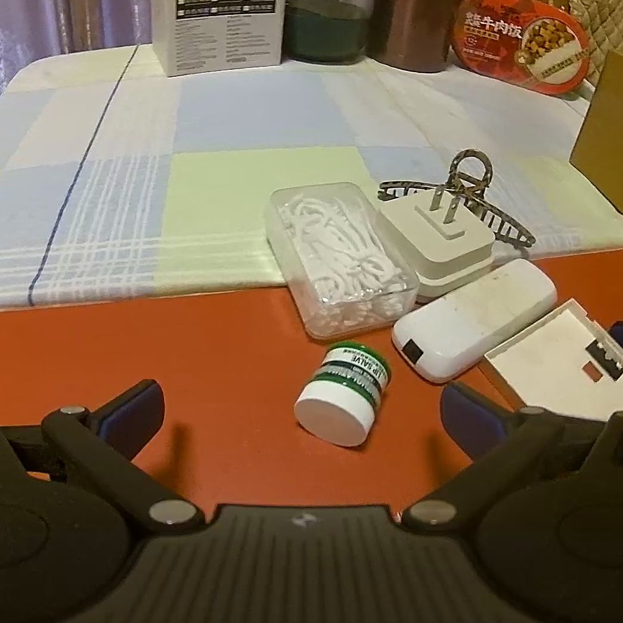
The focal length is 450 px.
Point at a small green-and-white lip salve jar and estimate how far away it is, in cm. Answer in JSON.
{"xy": [345, 399], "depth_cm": 16.0}
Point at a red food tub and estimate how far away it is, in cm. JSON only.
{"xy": [524, 47], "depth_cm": 49.4}
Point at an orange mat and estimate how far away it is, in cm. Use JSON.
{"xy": [77, 363], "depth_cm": 19.0}
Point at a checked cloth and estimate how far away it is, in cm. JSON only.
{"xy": [196, 136], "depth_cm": 33.9}
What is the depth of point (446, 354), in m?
0.195
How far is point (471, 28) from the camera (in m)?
0.500
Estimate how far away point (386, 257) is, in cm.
22.1
